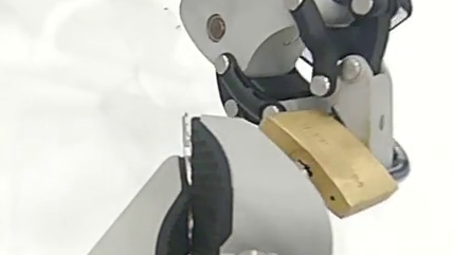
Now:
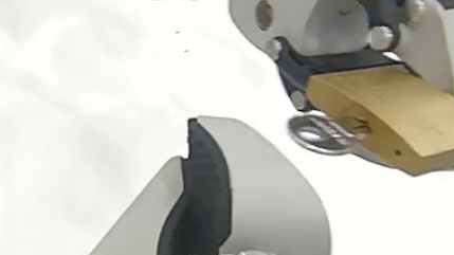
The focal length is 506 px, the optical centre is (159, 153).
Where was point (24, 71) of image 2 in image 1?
[13, 78]
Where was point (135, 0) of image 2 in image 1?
out of view
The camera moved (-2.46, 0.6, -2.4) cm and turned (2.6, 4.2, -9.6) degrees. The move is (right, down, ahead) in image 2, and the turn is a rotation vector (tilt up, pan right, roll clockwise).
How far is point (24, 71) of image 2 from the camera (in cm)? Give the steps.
In image 1: (13, 78)
Lens distortion: small
Without the rotation = (13, 78) rotated by (-2.6, -4.2, 9.6) degrees = (-14, 73)
Parallax in x = -14 − 24 = -38 px
Pixels from centre = -14 − 159 = -173 px
Depth = (focal length × move right − pixels from centre × move ahead) / parallax = (506 × (-2.46) − (-173) × (-2.4)) / (-38) = (-1244.76 − 415.2) / (-38) = -1659.96 / (-38) = 43.7 cm
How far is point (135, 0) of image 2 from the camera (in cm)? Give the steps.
In image 1: out of view, so can't triangulate
Depth ≈ 50.0 cm
